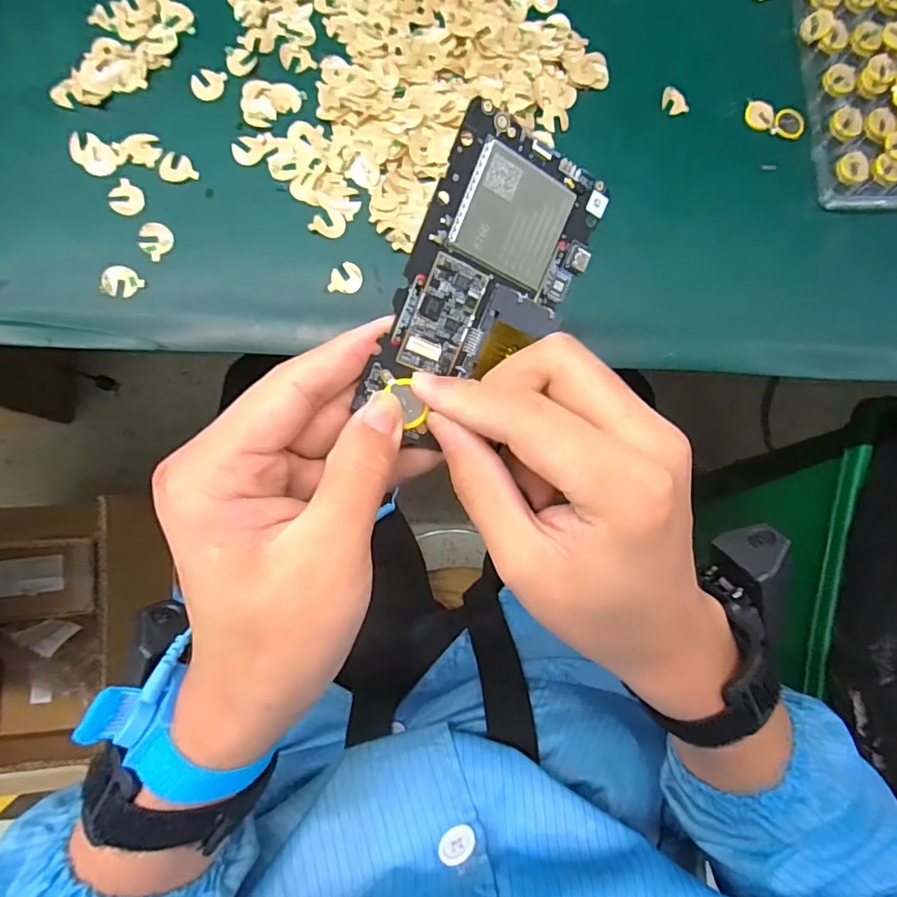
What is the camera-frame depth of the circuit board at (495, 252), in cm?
21.1
